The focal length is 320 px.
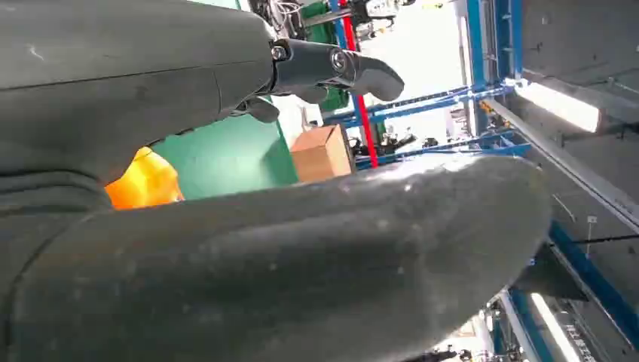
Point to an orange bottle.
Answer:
[144, 182]

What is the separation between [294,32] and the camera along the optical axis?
116.3 centimetres
